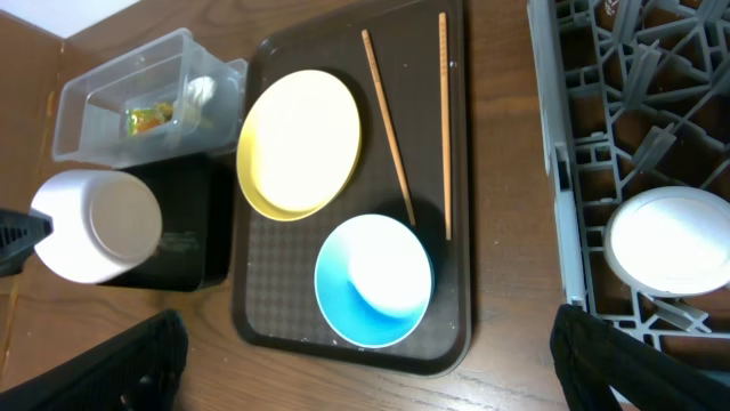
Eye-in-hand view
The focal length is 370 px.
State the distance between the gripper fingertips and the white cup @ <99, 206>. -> Approximately 351 mm.
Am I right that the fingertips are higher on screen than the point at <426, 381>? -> Yes.
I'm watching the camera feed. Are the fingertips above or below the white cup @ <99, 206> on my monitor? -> Below.
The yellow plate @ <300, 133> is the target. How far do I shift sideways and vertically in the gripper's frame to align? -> 78 mm left, 39 mm down.
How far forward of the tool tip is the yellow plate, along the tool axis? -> Approximately 381 mm.
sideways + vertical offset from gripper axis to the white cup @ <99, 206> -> 247 mm left, 74 mm down.
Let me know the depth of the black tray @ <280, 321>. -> Approximately 437 mm.
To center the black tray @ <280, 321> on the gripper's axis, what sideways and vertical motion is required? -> 98 mm left, 236 mm down.
